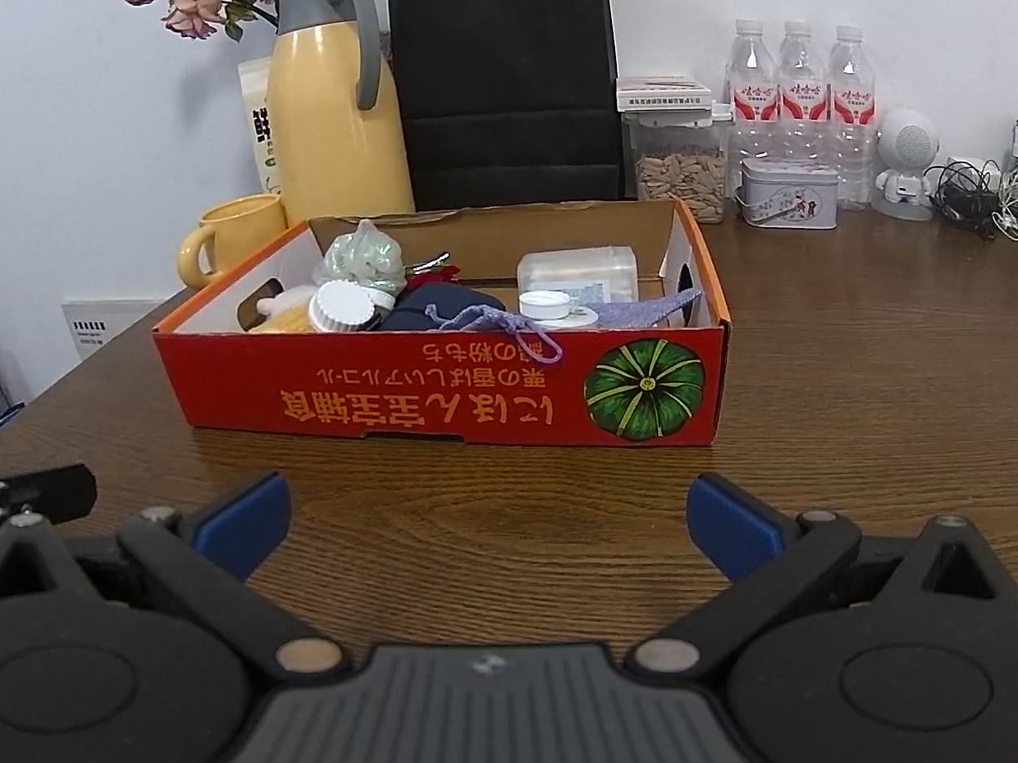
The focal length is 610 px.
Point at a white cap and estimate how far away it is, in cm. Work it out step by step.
Position in the image: (341, 305)
Edges: (308, 306), (375, 306)
Apparent span = 375 - 308 = 67 px
True span ≈ 4.2 cm
Depth = focal length * true span / apparent span = 610 * 4.2 / 67 = 38.2 cm
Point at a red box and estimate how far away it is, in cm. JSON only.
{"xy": [619, 386], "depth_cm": 29.0}
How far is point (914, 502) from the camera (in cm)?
23.5
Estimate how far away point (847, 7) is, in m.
0.577
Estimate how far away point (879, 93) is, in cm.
61.3
